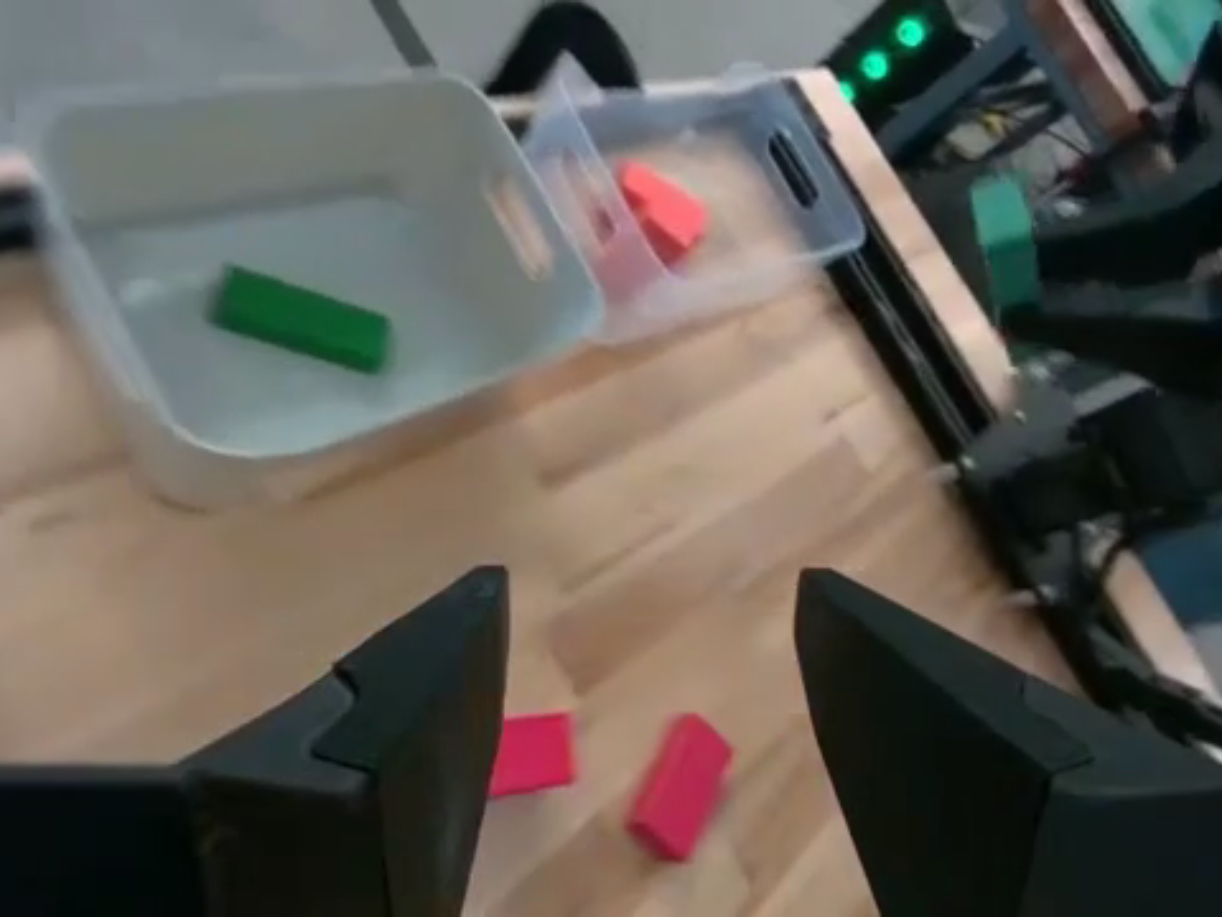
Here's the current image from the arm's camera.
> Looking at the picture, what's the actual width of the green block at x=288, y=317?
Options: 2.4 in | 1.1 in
1.1 in
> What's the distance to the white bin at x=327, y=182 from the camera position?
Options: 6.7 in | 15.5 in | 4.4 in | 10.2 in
15.5 in
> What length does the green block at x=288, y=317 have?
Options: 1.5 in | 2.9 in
2.9 in
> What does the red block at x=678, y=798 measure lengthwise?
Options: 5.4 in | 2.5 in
2.5 in
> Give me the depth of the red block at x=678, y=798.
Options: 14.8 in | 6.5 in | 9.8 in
14.8 in
